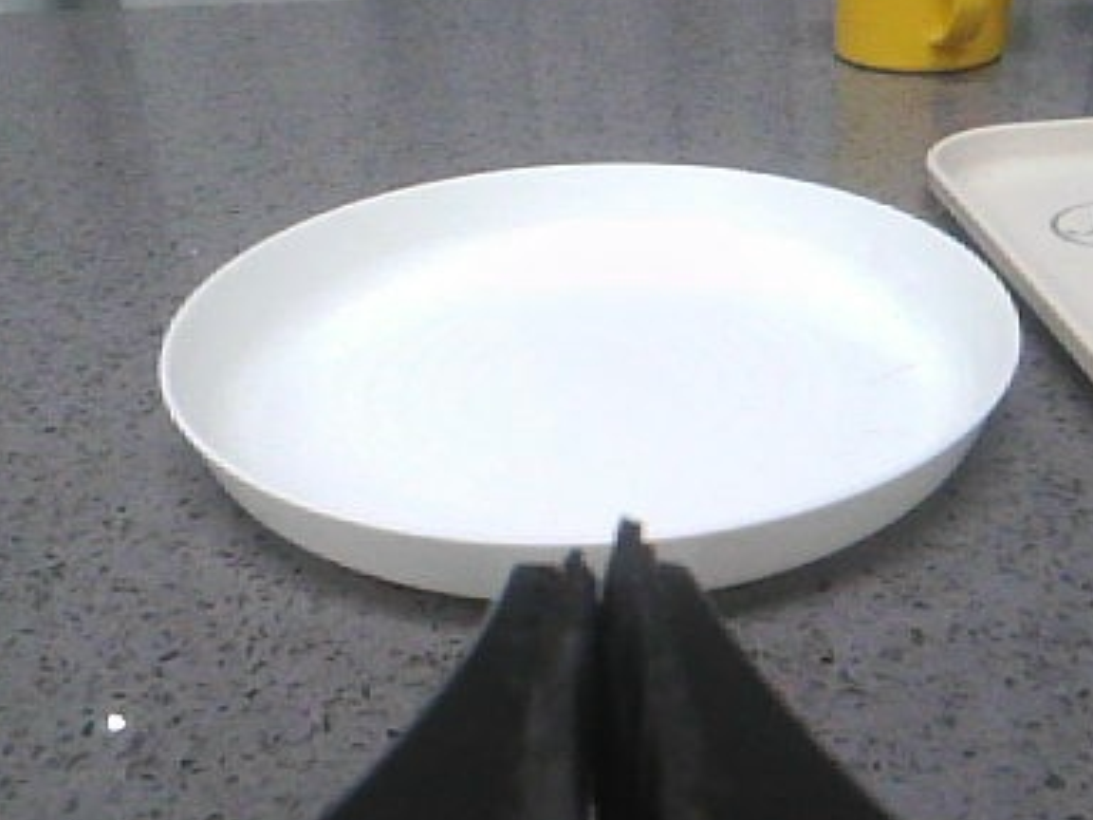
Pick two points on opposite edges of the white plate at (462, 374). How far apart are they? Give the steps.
Real size ≈ 17.2 cm
Edge pixels: (167, 397), (1017, 358)
Size in pixels = sqrt((1017 - 167)^2 + (397 - 358)^2) = 851 px
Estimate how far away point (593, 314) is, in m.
0.357
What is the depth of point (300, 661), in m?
0.236
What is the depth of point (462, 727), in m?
0.090
